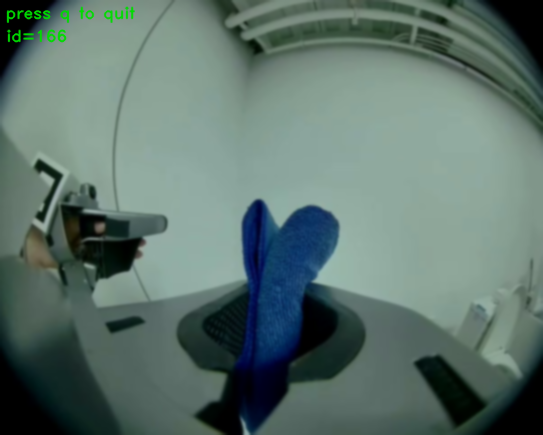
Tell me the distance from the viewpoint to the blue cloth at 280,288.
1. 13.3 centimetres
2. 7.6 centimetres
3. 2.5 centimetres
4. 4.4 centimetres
2
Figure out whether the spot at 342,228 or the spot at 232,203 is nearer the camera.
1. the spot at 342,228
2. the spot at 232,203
1
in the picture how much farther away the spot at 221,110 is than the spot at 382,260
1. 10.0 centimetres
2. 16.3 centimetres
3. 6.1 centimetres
1
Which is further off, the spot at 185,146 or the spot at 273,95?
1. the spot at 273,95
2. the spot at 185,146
1
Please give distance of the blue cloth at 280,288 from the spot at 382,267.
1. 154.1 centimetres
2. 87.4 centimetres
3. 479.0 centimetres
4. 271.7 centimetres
2
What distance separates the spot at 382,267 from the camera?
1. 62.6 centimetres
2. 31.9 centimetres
1
